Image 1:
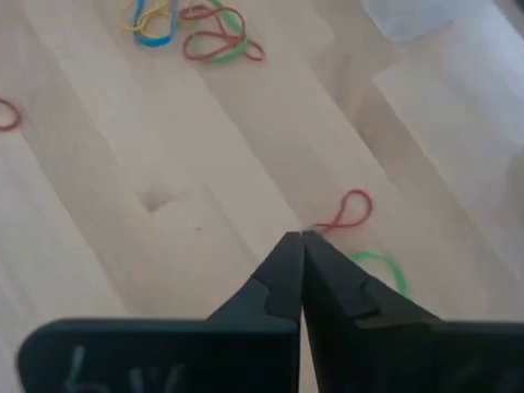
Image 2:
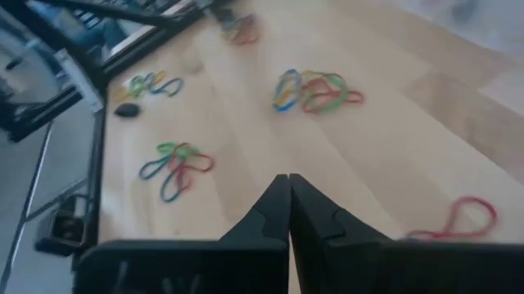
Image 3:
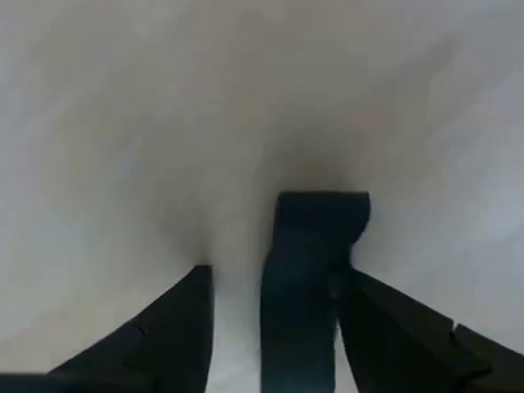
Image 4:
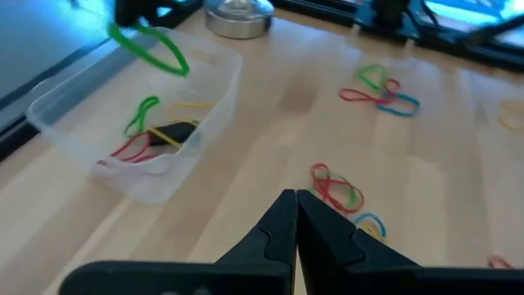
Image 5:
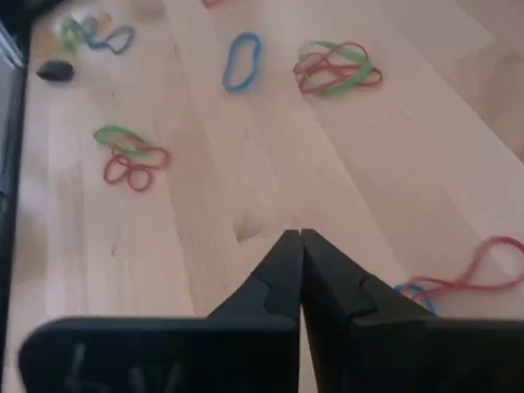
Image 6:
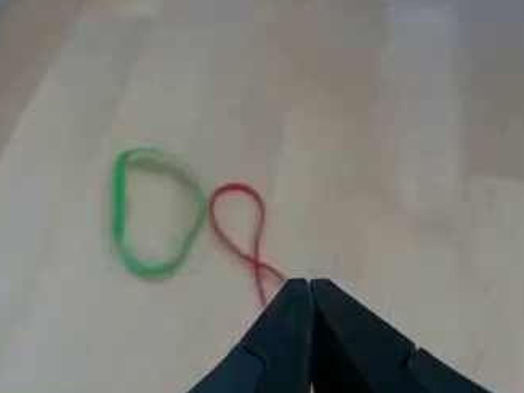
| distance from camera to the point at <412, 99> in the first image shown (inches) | 13.5 |
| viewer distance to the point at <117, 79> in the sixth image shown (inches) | 11.6 |
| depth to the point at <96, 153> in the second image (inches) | 18.8 |
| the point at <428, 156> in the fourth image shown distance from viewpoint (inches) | 15.0 |
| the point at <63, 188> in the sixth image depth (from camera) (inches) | 10.0 |
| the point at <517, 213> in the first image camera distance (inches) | 13.2 |
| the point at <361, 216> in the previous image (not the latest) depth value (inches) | 9.3 |
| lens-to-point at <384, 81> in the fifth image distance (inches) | 11.0 |
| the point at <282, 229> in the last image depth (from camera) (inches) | 9.8 |
